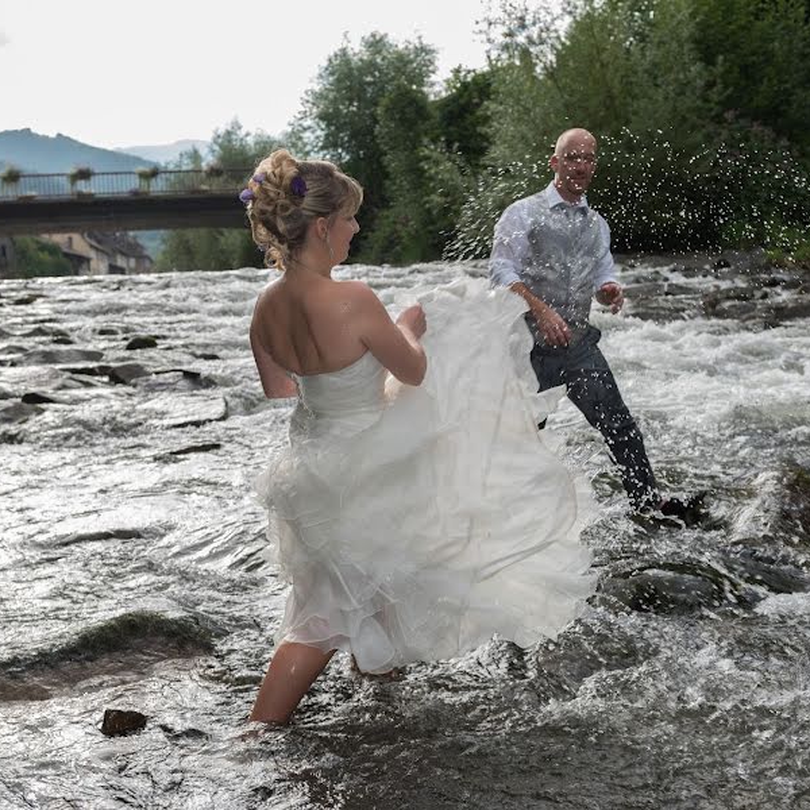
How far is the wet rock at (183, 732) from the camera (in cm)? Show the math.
Opposite edges: (159, 729), (208, 736)
True size ~ 16.9 cm
Apparent size = sqrt((208 - 159)**2 + (736 - 729)**2) = 49 px
Focal length ~ 1140 px
Distance from the camera = focal length * true size / apparent size = 1140 * 16.9 / 49 = 393.2 cm
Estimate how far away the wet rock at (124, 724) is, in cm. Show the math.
Opposite edges: (101, 722), (147, 724)
True size ~ 15.8 cm
Apparent size = sqrt((147 - 101)**2 + (724 - 722)**2) = 46 px
Distance from the camera = focal length * true size / apparent size = 1140 * 15.8 / 46 = 391.6 cm
